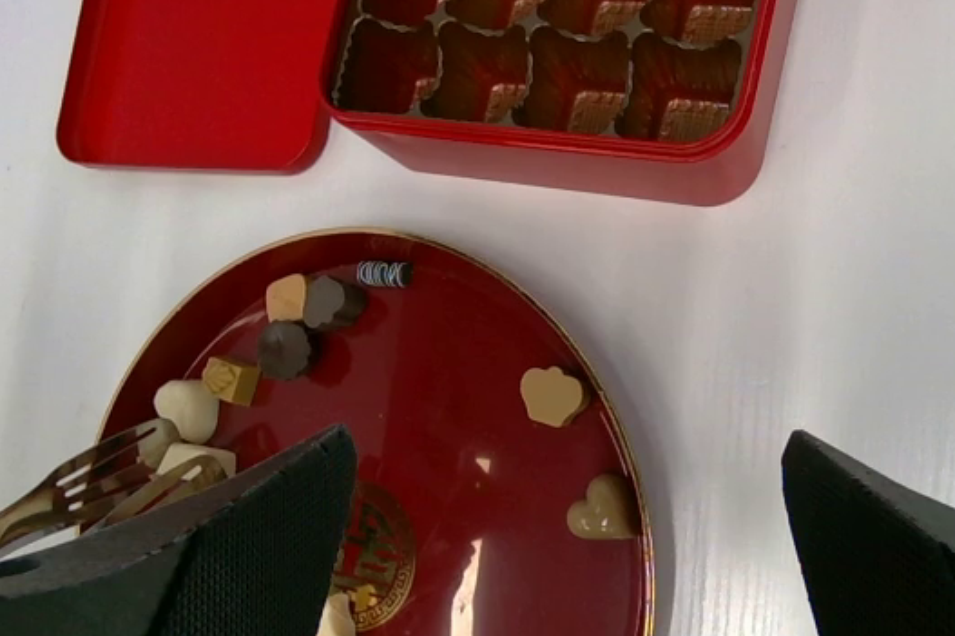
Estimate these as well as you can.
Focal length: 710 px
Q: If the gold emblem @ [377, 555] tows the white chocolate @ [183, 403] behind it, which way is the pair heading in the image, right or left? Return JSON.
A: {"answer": "right"}
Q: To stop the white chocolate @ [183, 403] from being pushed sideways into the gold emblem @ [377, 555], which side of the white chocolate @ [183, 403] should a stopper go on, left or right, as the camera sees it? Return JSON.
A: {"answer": "right"}
